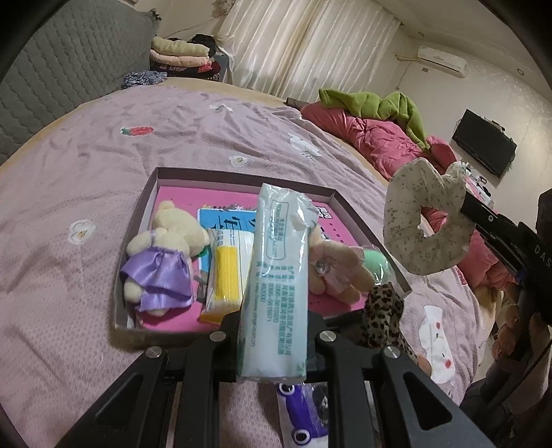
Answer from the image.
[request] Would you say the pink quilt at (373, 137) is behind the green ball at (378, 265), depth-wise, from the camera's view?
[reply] yes
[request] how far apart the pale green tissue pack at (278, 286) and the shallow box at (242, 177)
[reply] 26.2 centimetres or so.
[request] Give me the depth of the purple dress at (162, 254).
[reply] Somewhere near 14.5 centimetres.
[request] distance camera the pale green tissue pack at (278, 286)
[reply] 6.6 centimetres, roughly.
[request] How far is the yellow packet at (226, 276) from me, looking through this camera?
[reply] It's roughly 17.1 centimetres from the lens.
